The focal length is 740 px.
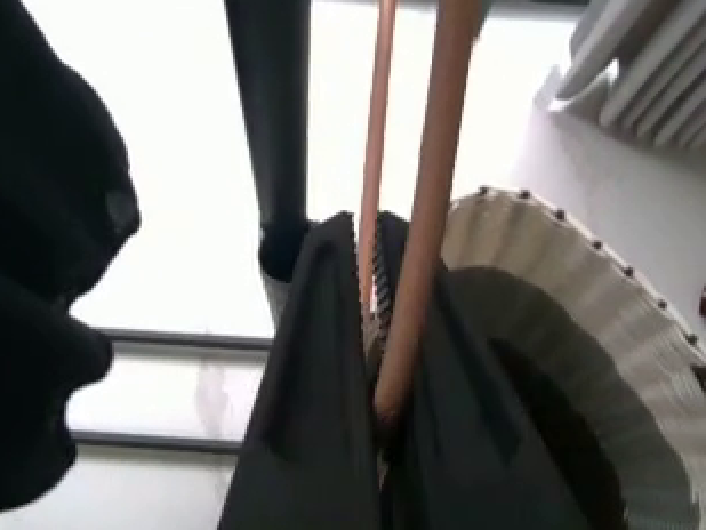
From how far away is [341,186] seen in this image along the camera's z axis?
116.1 centimetres

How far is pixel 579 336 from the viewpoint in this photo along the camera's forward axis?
90.7cm

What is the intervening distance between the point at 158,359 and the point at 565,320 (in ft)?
1.889

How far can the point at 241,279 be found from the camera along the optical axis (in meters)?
1.118

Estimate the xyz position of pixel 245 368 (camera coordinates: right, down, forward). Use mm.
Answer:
(-160, 154, 1090)

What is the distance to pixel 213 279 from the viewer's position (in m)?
1.118

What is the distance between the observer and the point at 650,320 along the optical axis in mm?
786

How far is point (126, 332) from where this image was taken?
1.073 meters

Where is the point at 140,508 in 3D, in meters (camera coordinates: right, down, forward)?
(-0.303, 0.347, 1.035)

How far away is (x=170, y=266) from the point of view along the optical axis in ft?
3.658

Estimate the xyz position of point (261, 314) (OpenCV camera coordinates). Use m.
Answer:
(-0.140, 0.075, 1.114)

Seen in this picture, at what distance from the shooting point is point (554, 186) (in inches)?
47.81

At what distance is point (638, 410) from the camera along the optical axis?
2.851ft

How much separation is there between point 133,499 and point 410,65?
79.8 cm
